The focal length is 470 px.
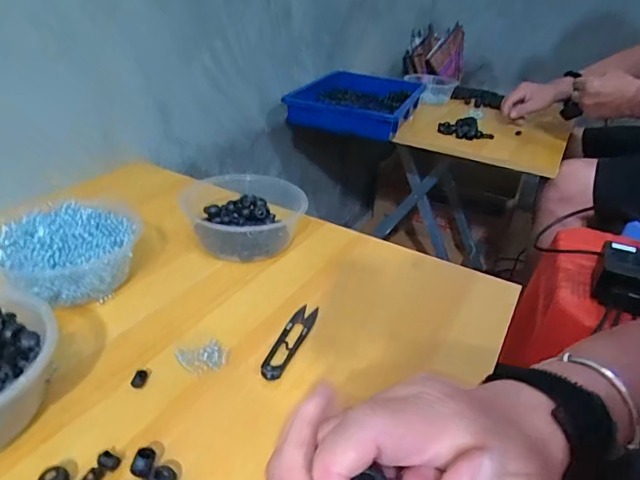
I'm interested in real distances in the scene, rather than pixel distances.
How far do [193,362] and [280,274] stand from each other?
144 mm

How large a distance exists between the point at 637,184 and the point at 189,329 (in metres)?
0.788

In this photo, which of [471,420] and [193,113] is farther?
[193,113]

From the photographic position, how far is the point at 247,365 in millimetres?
382

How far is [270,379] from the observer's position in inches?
14.48

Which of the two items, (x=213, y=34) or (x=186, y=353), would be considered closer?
(x=186, y=353)

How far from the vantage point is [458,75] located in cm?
134.9

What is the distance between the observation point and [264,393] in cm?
36.1

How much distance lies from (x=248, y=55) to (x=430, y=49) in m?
0.548

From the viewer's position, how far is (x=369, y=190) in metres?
1.291

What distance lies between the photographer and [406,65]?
126.0cm

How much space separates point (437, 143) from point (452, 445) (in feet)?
2.494

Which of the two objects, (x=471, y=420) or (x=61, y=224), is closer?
(x=471, y=420)

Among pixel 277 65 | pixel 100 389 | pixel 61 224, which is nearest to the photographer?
pixel 100 389

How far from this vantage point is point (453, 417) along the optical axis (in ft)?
0.564

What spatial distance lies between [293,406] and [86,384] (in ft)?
0.511

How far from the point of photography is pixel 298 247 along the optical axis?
52.9cm

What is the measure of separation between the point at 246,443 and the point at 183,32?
617 mm

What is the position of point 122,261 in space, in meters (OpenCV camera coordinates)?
(-0.183, 0.020, 0.436)

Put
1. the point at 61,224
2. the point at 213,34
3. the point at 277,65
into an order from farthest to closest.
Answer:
1. the point at 277,65
2. the point at 213,34
3. the point at 61,224

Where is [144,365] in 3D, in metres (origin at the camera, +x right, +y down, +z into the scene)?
(-0.138, 0.099, 0.370)

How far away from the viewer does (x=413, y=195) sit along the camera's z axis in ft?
3.553

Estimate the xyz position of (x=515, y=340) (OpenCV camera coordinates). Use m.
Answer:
(0.237, 0.122, 0.566)
